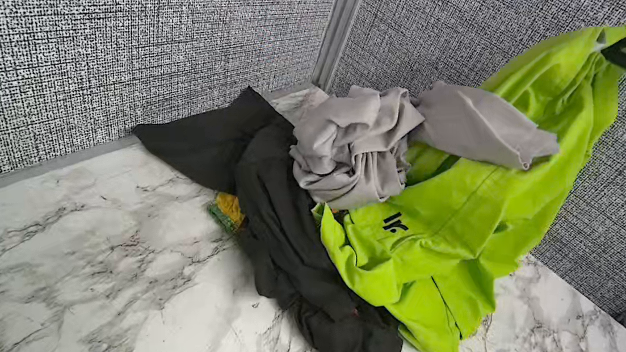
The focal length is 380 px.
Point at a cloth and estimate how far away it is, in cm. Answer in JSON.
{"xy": [422, 249], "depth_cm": 43.1}
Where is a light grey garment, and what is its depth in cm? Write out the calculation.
Position in the image: (350, 166)
Edges: (294, 128), (403, 158)
Apparent size = sqrt((403 - 294)**2 + (158 - 128)**2) = 113 px
Physical size ~ 13.8 cm
Depth = focal length * physical size / apparent size = 380 * 13.8 / 113 = 46.4 cm
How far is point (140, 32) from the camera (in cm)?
50.5
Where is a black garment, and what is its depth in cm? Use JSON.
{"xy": [225, 147], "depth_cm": 55.3}
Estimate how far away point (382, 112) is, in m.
0.442
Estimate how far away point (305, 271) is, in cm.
41.2
